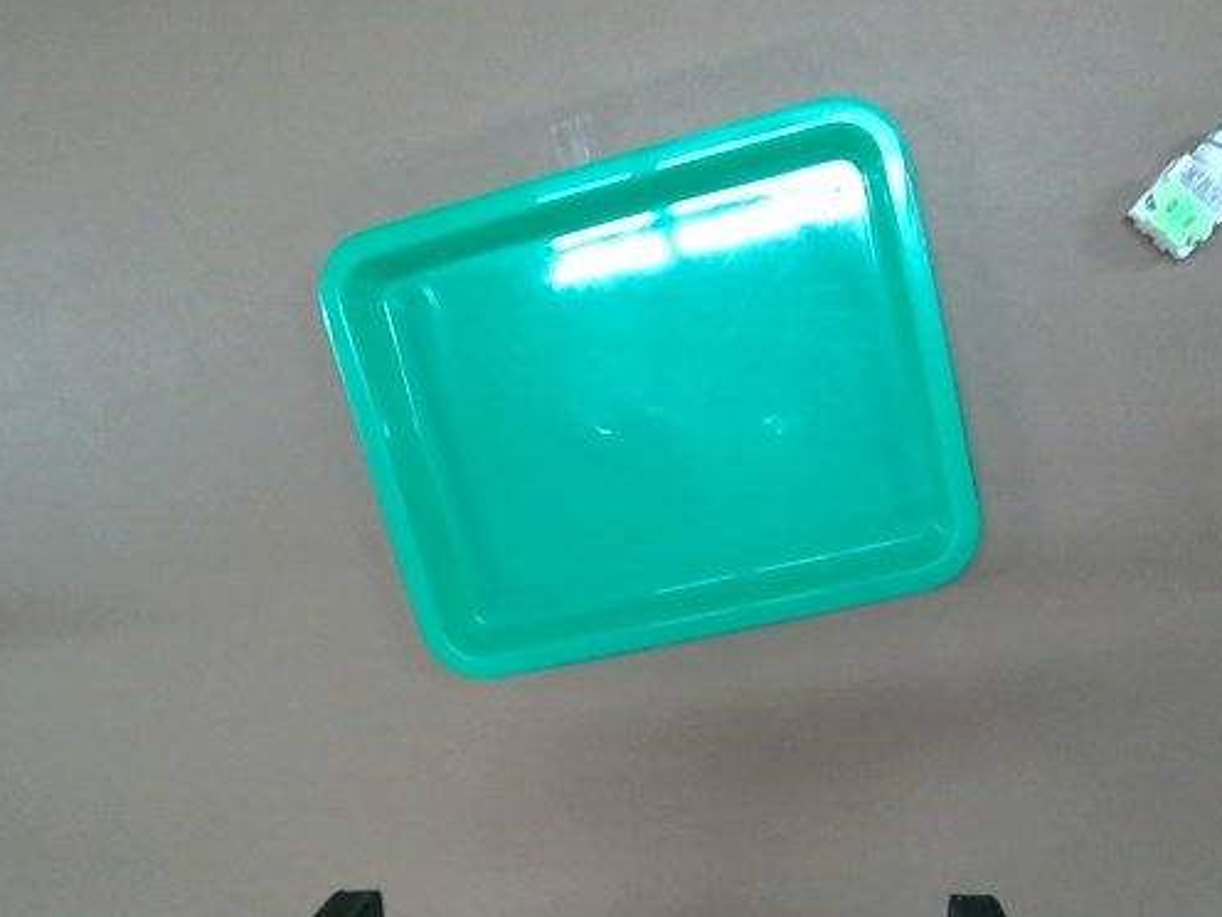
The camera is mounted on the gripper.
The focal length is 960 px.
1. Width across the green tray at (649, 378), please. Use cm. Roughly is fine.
33
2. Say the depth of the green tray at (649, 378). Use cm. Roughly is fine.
56
